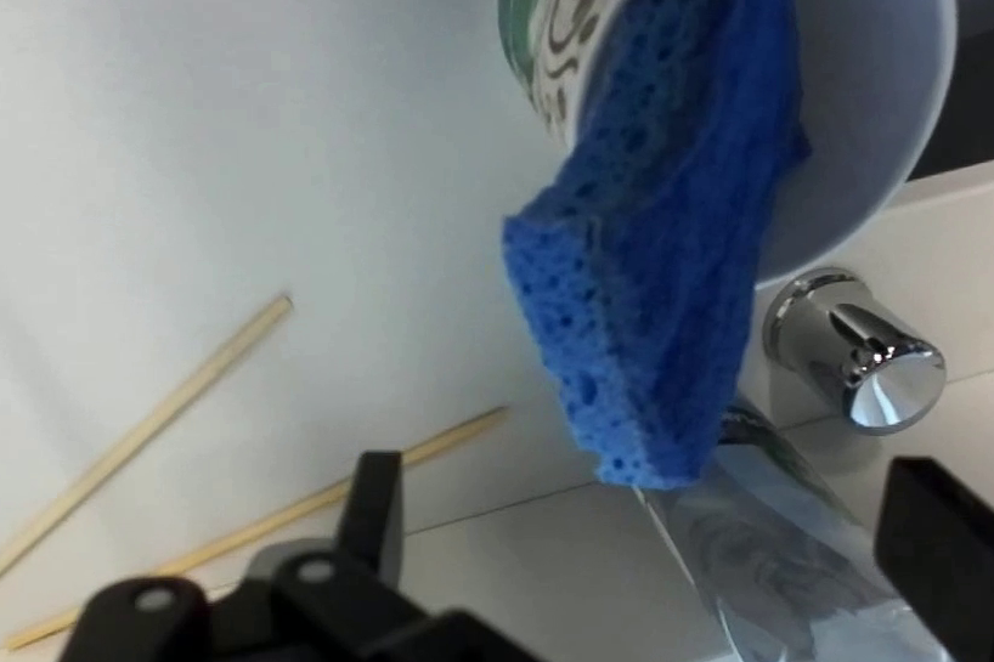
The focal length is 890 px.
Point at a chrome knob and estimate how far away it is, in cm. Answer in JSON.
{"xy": [854, 349], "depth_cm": 32.6}
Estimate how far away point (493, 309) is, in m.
0.331
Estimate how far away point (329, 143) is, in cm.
28.3
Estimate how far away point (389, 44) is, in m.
0.271
